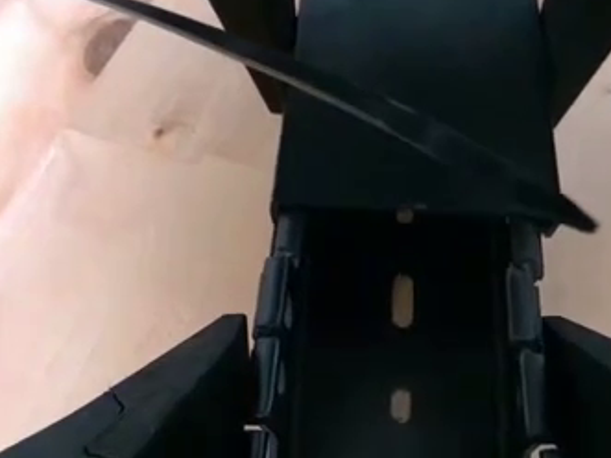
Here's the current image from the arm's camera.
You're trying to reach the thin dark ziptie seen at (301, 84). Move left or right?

left

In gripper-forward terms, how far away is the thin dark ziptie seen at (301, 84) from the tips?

1.1 cm

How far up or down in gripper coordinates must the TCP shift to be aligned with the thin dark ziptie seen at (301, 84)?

4.5 cm up

